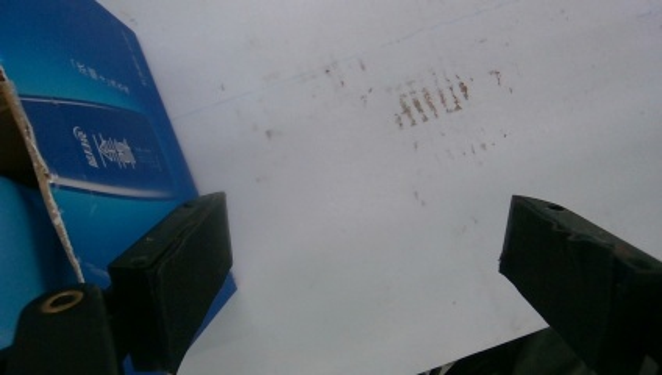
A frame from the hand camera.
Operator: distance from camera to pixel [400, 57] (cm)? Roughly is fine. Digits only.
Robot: 30
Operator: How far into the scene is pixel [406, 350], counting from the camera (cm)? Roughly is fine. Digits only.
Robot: 32
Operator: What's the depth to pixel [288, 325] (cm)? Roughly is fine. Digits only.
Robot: 31
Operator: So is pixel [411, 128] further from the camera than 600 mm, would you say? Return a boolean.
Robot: false
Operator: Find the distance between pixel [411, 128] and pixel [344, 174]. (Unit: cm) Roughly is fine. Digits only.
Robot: 7
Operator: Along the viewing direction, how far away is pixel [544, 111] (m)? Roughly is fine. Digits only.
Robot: 0.31
